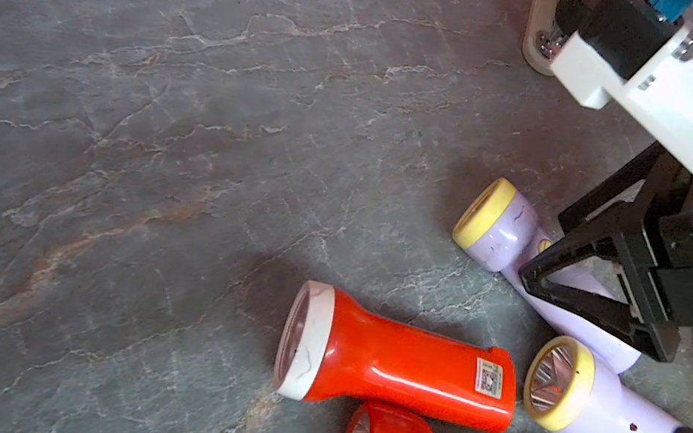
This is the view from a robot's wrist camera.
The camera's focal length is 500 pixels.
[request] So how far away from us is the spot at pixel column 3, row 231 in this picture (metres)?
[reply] 0.251 metres
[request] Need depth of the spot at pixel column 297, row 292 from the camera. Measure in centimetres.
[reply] 27.1 centimetres
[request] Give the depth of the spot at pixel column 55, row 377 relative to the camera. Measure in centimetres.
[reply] 23.7 centimetres
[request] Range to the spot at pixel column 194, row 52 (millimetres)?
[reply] 307 millimetres
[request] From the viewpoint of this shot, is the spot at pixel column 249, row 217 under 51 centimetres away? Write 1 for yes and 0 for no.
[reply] 1
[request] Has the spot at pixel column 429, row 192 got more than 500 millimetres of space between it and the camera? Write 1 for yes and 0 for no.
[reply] 0
